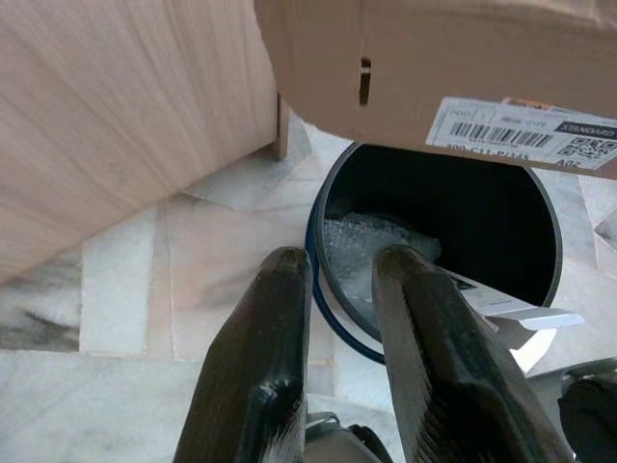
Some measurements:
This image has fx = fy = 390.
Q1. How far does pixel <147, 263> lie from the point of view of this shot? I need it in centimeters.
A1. About 70.1 centimeters

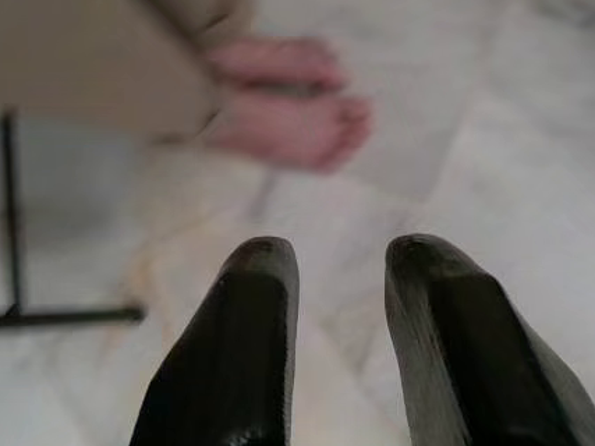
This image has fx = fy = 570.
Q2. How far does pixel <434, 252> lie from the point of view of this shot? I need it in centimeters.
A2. About 8.5 centimeters

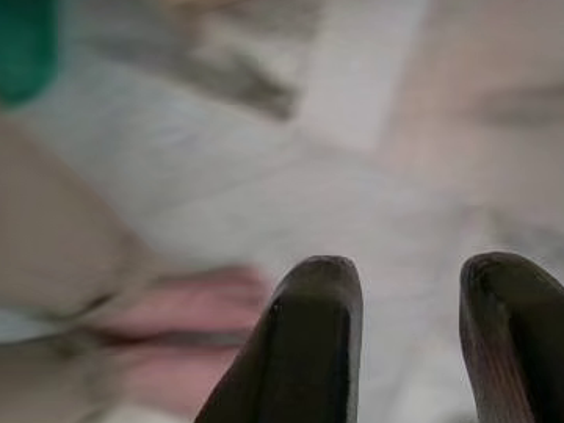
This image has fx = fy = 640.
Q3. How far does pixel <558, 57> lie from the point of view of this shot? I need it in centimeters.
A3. About 74.6 centimeters

